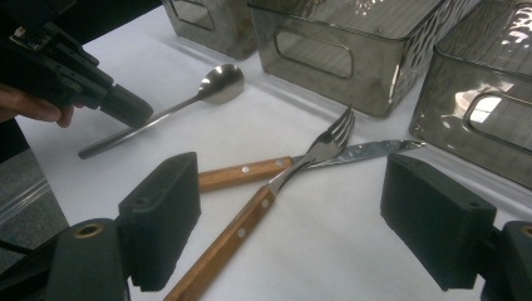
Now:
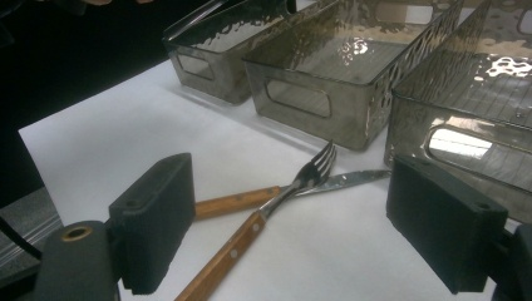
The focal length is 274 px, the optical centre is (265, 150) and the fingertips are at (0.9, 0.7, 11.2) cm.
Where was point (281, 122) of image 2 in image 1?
[291, 81]
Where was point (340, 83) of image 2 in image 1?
[367, 36]
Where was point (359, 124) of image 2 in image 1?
[384, 87]
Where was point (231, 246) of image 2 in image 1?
[238, 224]
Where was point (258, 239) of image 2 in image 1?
[268, 216]
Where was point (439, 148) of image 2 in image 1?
[482, 119]
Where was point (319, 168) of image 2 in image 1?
[336, 138]
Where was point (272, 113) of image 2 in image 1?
[281, 71]
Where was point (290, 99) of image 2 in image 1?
[302, 55]
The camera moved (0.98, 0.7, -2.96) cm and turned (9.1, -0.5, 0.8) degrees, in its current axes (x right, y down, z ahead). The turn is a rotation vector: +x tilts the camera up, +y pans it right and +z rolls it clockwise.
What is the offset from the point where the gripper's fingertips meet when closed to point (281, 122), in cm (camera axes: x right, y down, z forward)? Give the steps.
Match in image 1: (291, 81)
Lens distortion: small
Corrected for the turn = (291, 81) rotated by (-9.1, 0.5, -0.8) degrees = (292, 125)
Shift in x = 292 - 281 = 11 px
Pixels from centre = 292 - 265 = 27 px
Depth = (focal length * move right - pixels from centre * move ahead) / shift = (274 * 0.98 - 27 * (-2.96)) / 11 = (268.52 - (-79.92)) / 11 = 348.44 / 11 = 31.7 cm
Right of the camera = (x - centre x) * depth / focal length = (281 - 265) * 31.7 / 274 = 1.9 cm
Down from the camera = (y - centre y) * depth / focal length = (122 - 150) * 31.7 / 274 = -3.2 cm
From the fingertips = (right, down, depth) - fingertips = (1.9, -3.2, 31.7) - (0.9, 0.7, 11.2) = (1.0, -3.9, 20.5) cm
Between the fingers? no
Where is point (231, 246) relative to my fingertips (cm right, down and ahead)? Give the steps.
Match in image 1: (238, 224)
Lens distortion: small
Corrected for the turn = (238, 224) rotated by (-9.1, 0.5, -0.8) degrees = (240, 274)
Shift in y = 274 - 246 = 28 px
Pixels from centre = 274 - 150 = 124 px
Depth = (focal length * move down - pixels from centre * move ahead) / shift = (274 * 0.7 - 124 * (-2.96)) / 28 = (191.8 - (-367.04)) / 28 = 558.84 / 28 = 20.0 cm
Right of the camera = (x - centre x) * depth / focal length = (231 - 265) * 20.0 / 274 = -2.5 cm
Down from the camera = (y - centre y) * depth / focal length = (246 - 150) * 20.0 / 274 = 7.0 cm
From the fingertips = (right, down, depth) - fingertips = (-2.5, 7.0, 20.0) - (0.9, 0.7, 11.2) = (-3.4, 6.3, 8.8) cm
Between the fingers? no
